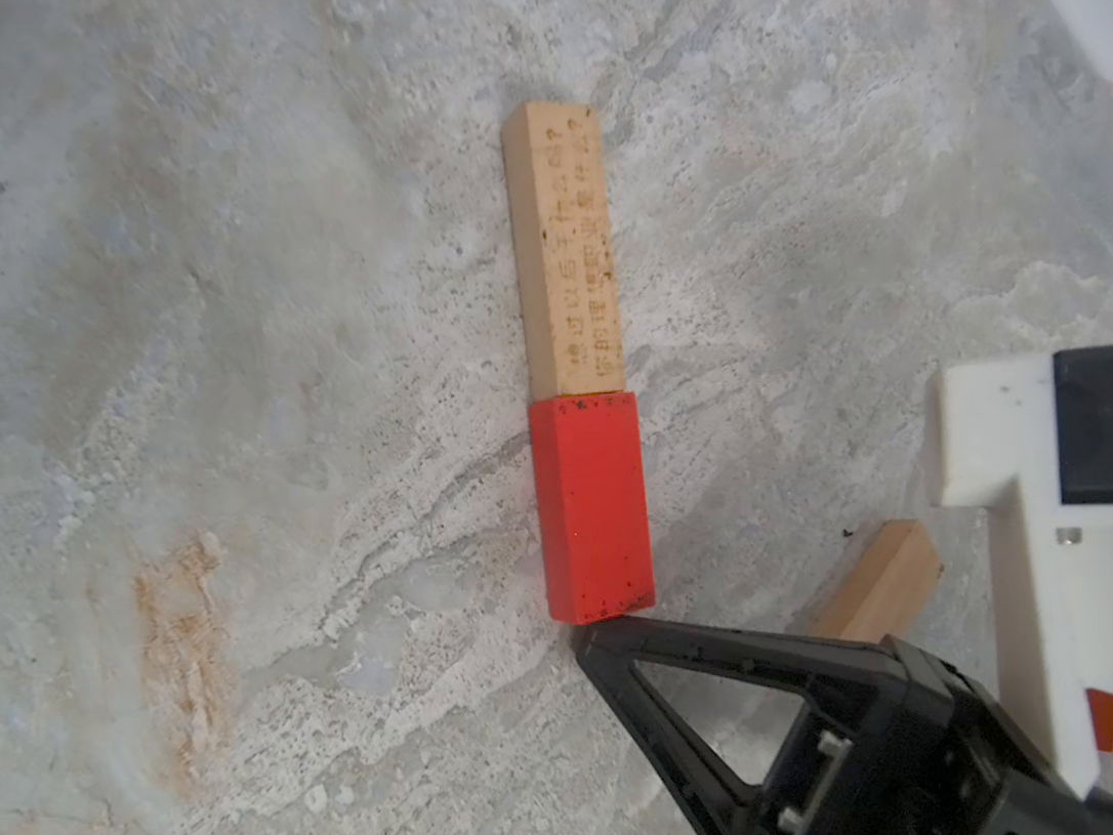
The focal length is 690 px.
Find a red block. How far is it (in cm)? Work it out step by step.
Position in the image: (591, 511)
Endpoints: (581, 397), (603, 619)
Size in pixels = √((603 − 581)² + (619 − 397)²) = 223 px
Physical size ≈ 5.9 cm
Distance = focal length × physical size ÷ size in pixels = 690 × 5.9 ÷ 223 = 18.3 cm
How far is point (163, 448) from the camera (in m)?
0.16
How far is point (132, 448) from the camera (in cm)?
15.5
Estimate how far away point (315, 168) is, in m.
0.17
